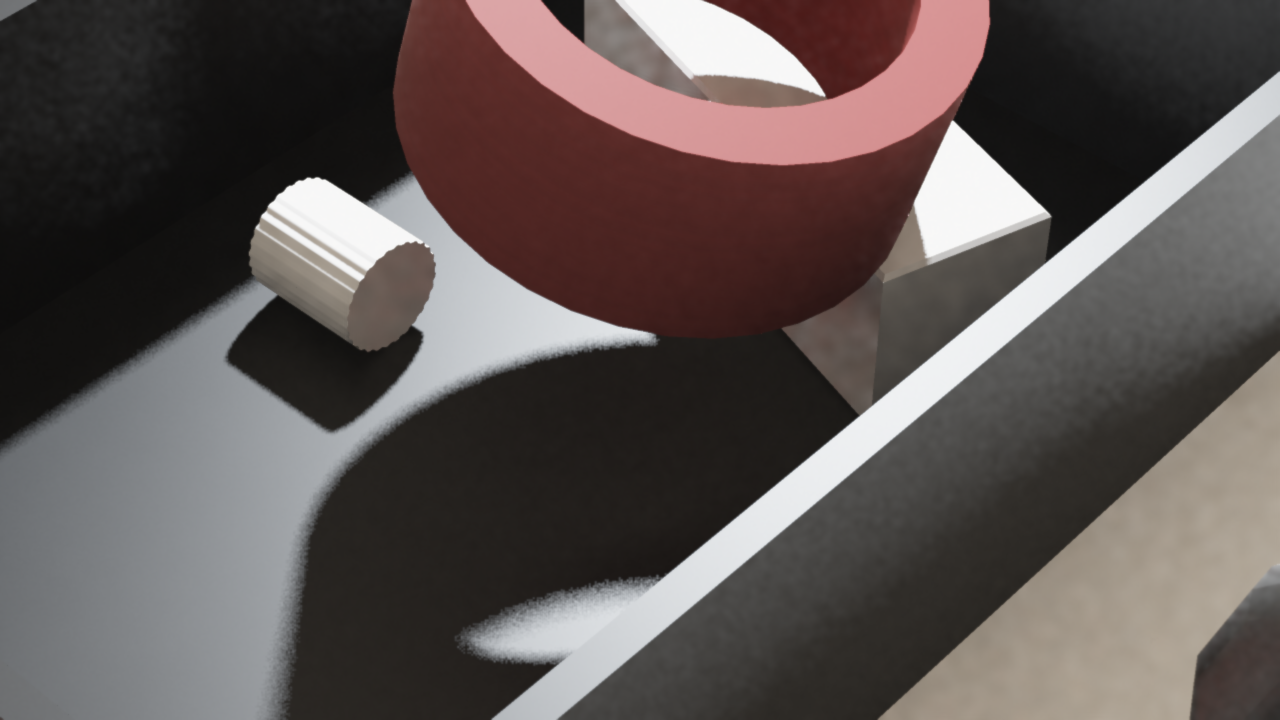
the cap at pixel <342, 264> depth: 0.576 meters
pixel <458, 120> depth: 0.515 meters
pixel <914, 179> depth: 0.525 meters
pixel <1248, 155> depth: 0.532 meters
